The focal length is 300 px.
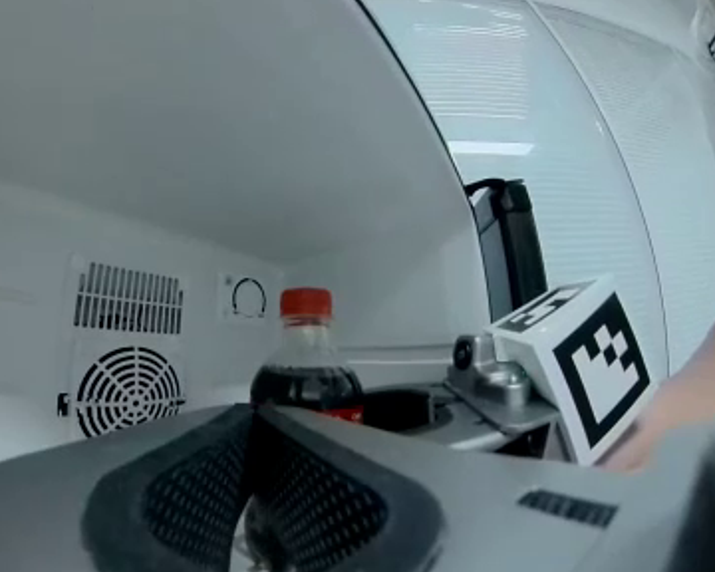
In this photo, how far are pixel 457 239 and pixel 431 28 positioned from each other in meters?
2.350

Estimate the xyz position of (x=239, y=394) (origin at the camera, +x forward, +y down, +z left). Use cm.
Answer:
(25.7, 10.4, 10.5)

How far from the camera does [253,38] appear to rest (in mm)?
73

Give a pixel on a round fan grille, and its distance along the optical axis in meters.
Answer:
[130, 396], 0.165 meters

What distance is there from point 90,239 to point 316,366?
0.175 m

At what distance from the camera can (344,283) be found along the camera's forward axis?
11.70 inches

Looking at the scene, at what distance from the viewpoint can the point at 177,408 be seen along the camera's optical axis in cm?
19.7

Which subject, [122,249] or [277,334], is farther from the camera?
[277,334]

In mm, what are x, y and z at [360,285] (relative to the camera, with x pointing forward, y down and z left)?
(291, -1, -3)

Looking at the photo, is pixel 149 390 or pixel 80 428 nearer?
pixel 80 428

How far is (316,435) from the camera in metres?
0.087

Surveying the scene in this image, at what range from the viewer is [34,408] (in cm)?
10.5

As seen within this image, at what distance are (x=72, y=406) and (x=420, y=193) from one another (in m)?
0.269

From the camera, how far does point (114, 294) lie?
0.537 ft

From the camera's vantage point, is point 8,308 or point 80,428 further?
point 80,428

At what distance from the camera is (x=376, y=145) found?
14.3 centimetres

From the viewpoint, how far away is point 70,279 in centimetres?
13.5

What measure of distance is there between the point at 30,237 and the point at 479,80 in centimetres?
288.5
